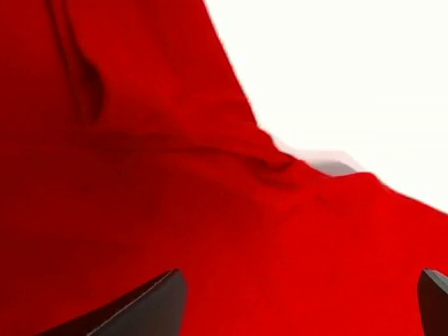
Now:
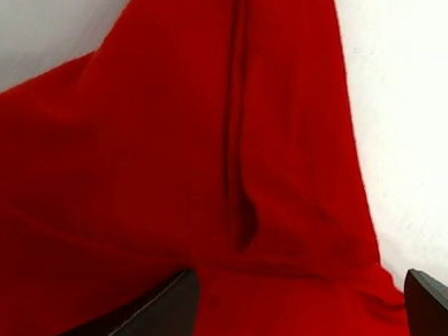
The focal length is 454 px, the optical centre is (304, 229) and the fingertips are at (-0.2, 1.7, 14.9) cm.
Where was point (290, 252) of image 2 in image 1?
[152, 121]
